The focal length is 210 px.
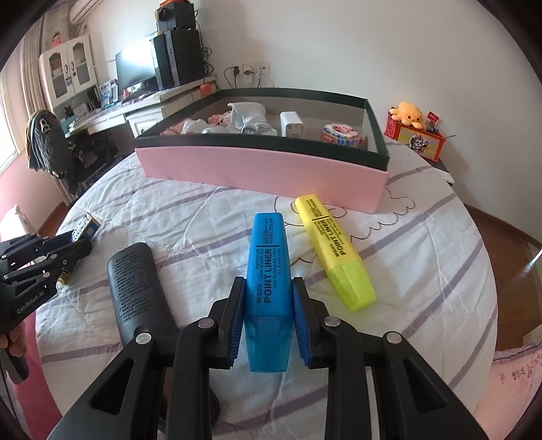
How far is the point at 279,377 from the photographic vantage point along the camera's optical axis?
3.75 inches

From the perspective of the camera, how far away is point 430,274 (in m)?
0.125

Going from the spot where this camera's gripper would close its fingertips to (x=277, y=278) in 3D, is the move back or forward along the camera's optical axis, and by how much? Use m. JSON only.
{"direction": "back", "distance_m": 0.019}

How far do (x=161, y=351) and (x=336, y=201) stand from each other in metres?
0.171

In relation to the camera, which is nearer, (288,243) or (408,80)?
(288,243)

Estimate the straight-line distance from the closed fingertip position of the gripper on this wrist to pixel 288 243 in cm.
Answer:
4.3

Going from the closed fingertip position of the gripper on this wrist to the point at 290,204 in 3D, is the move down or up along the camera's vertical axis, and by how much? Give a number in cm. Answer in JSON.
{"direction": "up", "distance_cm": 6.1}

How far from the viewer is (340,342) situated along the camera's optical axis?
0.063 metres

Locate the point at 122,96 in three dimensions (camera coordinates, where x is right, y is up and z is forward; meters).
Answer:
(-1.313, 1.227, 1.250)

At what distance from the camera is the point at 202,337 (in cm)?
6.7

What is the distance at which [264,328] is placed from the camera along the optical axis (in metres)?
0.091

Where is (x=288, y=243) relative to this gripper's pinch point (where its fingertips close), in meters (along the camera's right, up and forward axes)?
(0.015, 0.028, 0.029)

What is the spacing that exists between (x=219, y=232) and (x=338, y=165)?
111 mm

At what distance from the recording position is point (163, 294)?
13.0 centimetres

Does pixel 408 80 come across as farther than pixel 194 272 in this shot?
Yes

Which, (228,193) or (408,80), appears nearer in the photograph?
(228,193)

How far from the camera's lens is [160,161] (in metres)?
0.216

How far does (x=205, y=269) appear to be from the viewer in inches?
5.77

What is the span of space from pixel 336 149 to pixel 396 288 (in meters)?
0.112

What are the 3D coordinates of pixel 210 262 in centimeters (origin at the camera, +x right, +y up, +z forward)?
(-4.2, -2.3, 15.1)

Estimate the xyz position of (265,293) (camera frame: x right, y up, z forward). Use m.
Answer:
(-0.001, -0.032, 0.104)

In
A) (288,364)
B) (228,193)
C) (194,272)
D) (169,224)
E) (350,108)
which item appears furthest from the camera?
(350,108)

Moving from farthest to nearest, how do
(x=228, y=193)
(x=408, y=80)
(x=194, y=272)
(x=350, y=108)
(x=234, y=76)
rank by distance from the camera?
(x=234, y=76)
(x=408, y=80)
(x=350, y=108)
(x=228, y=193)
(x=194, y=272)

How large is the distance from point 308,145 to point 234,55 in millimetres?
1325

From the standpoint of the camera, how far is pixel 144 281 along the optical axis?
0.130m

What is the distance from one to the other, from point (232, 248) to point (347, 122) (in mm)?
311

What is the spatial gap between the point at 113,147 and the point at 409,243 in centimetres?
210.2
